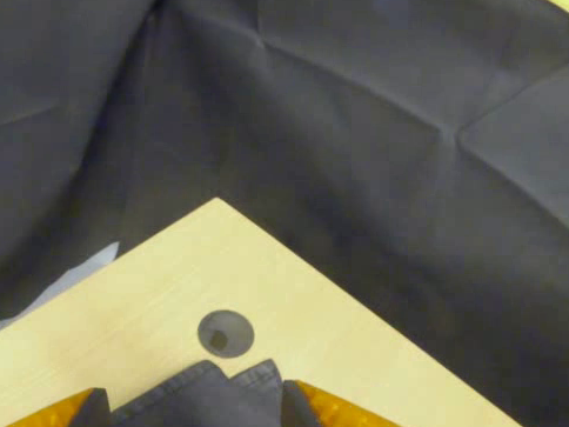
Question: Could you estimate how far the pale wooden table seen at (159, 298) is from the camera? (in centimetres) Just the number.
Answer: 36.0

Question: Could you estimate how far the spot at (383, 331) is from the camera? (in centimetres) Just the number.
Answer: 42.1

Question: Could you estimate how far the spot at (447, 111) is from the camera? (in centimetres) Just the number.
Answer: 41.3

